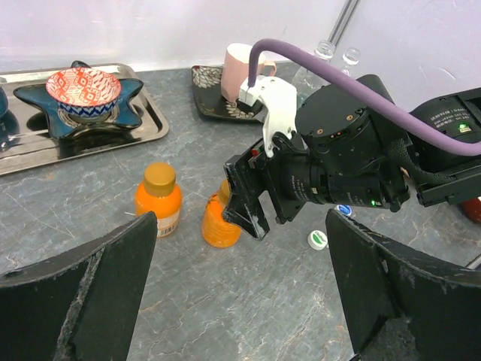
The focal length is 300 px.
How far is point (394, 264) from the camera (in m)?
0.084
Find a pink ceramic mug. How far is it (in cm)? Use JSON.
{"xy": [236, 62], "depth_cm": 60.1}
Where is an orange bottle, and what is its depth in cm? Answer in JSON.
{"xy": [159, 195], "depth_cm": 37.4}
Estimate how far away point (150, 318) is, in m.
0.372
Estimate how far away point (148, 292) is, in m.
0.390
